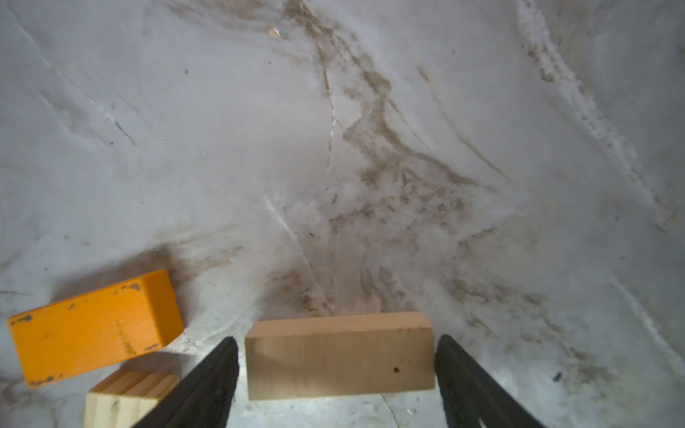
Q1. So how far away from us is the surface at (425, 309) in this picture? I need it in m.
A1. 0.109 m

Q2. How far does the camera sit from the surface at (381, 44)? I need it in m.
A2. 0.106 m

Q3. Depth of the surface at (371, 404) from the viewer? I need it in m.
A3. 0.110 m

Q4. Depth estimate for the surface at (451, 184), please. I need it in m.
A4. 0.108 m

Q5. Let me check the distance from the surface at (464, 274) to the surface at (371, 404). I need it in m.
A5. 0.070 m

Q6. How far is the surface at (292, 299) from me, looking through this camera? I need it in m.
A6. 0.109 m

